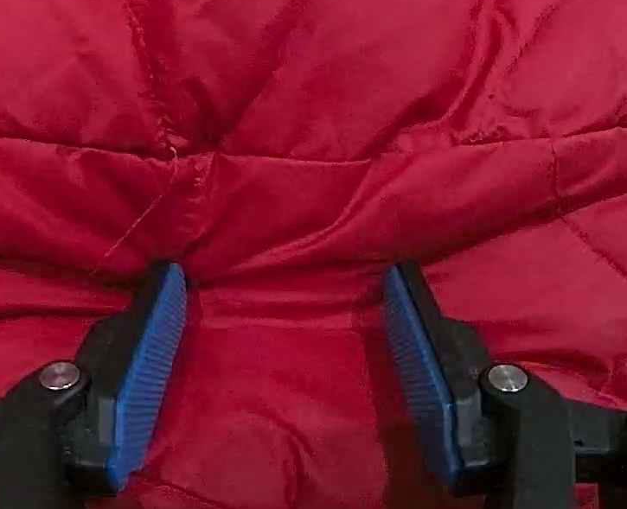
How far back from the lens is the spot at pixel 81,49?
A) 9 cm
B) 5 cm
A) 9 cm
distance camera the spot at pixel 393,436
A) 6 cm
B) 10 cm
B) 10 cm
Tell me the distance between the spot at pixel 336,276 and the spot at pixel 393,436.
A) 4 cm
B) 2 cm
A) 4 cm
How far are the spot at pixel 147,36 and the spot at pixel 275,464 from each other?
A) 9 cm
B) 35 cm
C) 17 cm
A) 9 cm
